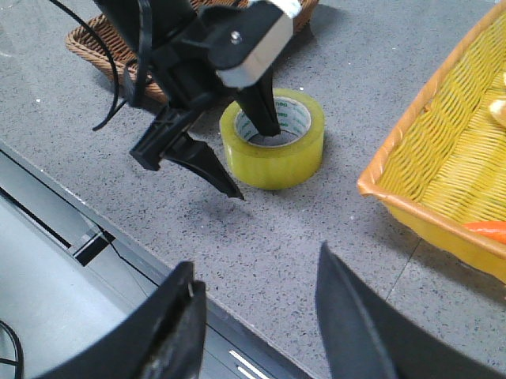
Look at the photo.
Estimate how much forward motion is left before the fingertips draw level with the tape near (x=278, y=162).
261 millimetres
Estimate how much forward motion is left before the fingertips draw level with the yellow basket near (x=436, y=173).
262 millimetres
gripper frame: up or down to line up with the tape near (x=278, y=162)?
down
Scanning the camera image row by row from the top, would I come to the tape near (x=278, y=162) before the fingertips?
yes
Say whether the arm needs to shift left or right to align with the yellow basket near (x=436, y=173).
right
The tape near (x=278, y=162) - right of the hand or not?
yes
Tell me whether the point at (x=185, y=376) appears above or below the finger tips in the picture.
below
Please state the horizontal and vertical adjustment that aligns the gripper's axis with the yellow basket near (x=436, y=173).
right: 176 millimetres, down: 56 millimetres
